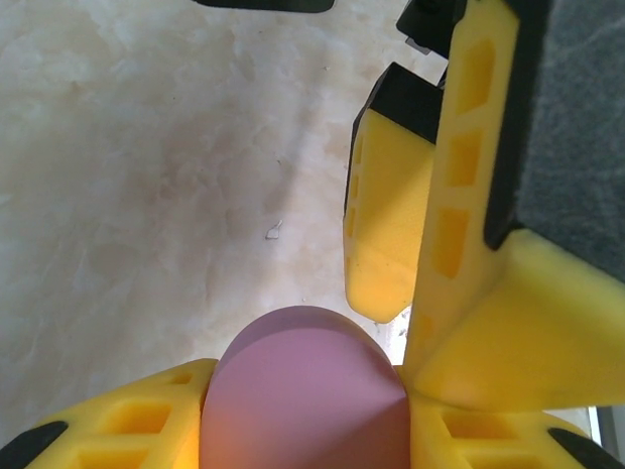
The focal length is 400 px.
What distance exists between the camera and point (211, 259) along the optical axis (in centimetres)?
22.0

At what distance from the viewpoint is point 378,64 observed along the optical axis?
0.332 meters

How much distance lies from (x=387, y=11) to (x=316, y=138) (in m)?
0.178

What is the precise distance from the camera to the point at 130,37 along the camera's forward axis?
0.893 feet

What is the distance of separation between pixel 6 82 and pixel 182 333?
0.612 feet

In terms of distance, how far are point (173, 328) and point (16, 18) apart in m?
0.231

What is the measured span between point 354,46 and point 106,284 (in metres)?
0.266

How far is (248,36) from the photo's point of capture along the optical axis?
11.97 inches

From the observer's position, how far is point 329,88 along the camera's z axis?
0.303m

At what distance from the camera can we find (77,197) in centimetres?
21.4

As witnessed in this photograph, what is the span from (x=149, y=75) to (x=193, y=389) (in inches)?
9.80

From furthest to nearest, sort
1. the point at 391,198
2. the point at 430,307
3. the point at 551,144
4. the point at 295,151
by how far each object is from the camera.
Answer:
the point at 295,151, the point at 391,198, the point at 430,307, the point at 551,144

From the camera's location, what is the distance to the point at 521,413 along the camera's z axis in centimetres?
6.7

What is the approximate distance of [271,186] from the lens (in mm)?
252

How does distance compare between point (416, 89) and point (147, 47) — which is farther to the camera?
point (147, 47)

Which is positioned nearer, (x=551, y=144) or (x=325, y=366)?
(x=551, y=144)

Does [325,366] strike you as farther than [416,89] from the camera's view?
No

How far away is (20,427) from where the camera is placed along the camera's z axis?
165 millimetres

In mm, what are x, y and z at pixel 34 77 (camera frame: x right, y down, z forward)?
(-171, -97, 239)

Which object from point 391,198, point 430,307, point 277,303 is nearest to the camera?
point 430,307

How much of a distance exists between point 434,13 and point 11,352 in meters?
0.215

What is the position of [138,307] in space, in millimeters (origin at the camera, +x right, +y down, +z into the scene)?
(-89, 37, 199)

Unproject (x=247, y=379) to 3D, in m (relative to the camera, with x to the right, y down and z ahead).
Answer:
(-0.011, 0.026, 0.069)
